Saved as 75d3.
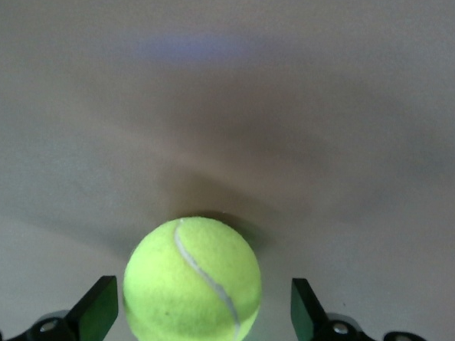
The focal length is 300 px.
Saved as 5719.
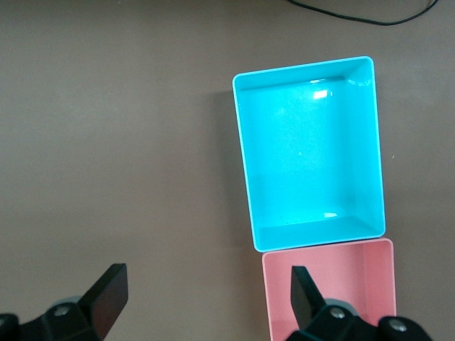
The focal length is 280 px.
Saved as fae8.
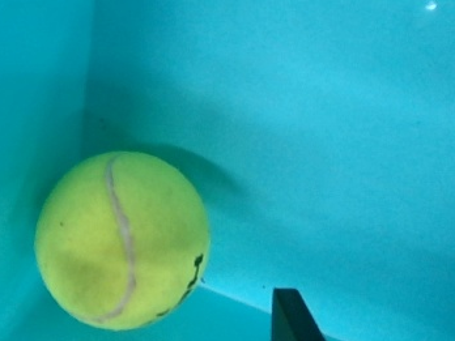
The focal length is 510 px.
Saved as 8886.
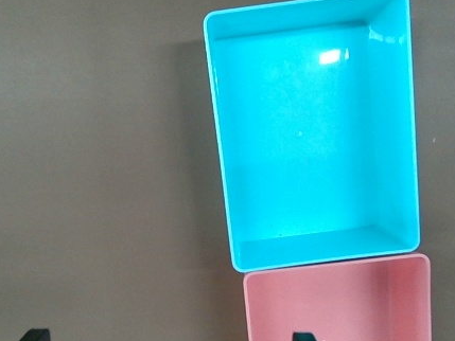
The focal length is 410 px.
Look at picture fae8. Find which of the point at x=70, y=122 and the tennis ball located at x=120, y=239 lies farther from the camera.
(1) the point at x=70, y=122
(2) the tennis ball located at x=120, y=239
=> (1)
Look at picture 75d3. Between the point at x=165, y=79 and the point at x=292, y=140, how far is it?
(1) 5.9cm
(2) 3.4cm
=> (1)
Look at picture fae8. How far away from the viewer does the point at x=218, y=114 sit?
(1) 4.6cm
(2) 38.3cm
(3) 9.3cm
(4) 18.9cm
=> (4)
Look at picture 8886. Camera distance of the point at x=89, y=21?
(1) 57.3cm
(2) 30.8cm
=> (1)
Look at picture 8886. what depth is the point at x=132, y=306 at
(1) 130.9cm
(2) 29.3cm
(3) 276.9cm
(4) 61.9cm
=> (4)
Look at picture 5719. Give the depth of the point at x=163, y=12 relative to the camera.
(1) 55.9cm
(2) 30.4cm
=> (1)
